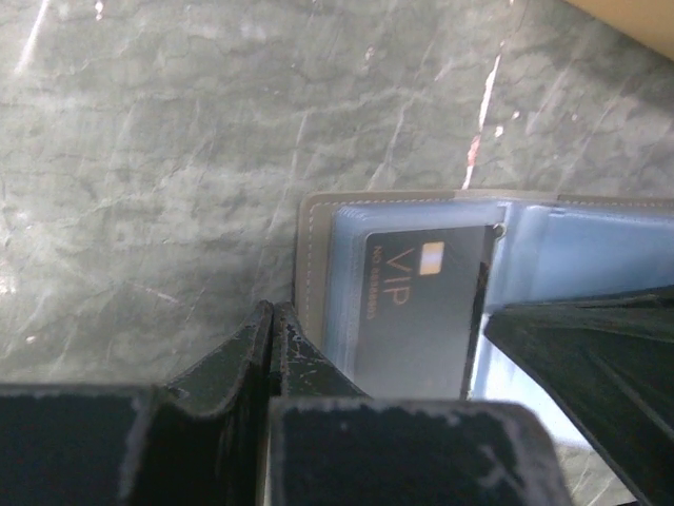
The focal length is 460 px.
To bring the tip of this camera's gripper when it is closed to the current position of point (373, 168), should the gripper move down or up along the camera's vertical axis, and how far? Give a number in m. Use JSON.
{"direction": "up", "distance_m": 0.046}

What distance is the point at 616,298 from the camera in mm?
152

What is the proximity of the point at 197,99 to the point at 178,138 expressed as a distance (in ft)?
0.039

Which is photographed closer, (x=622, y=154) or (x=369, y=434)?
(x=369, y=434)

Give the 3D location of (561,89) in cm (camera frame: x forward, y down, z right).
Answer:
(17.7, -6.1, 8.3)

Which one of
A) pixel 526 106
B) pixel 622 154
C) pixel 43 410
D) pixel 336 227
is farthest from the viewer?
pixel 622 154

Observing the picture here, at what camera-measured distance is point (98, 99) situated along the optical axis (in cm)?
11.3

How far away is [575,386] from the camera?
0.486ft

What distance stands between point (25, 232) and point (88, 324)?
3.2 centimetres

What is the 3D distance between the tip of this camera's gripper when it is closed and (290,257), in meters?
0.018

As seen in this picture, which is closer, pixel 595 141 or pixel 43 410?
pixel 43 410

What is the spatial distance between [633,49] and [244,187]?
0.528ft

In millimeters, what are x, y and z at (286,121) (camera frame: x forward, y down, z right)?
(136, -39, -15)

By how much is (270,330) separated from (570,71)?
14.8 centimetres

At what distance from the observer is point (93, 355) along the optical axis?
0.429 feet

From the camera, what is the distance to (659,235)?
0.168 m

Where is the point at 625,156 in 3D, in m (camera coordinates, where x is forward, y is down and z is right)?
(0.201, -0.040, 0.120)

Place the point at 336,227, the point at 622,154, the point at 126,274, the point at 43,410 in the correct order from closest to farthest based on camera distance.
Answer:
the point at 43,410 < the point at 126,274 < the point at 336,227 < the point at 622,154

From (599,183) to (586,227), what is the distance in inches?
1.55

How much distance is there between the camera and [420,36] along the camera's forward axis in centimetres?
14.7

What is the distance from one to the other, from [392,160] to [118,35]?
0.294ft

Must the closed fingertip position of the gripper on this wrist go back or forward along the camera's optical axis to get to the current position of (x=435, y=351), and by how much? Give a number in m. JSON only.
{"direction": "forward", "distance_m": 0.027}

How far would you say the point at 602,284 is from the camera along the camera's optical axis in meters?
0.175

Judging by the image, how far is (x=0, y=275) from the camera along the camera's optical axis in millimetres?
114

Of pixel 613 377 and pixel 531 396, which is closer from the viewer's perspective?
pixel 613 377

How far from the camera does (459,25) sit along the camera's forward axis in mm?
151

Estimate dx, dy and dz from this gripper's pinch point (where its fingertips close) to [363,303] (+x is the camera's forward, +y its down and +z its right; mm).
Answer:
(7, -2, 29)
